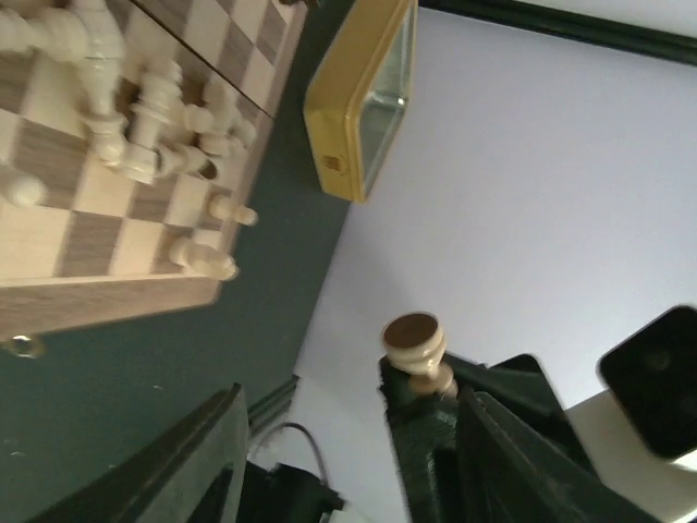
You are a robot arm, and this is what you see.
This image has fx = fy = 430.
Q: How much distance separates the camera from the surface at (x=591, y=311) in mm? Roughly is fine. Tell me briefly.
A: About 693 mm.
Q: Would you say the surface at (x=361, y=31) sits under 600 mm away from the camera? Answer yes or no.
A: yes
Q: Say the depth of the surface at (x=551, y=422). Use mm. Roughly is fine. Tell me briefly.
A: Somewhere near 152 mm.
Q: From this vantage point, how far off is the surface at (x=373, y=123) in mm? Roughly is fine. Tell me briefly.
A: It's 608 mm away.
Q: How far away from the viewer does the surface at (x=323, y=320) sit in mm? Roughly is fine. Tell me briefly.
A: It's 776 mm away.
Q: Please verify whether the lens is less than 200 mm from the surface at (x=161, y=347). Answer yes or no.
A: no
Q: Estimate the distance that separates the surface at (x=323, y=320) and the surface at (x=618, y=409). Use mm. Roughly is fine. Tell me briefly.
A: Close to 630 mm.
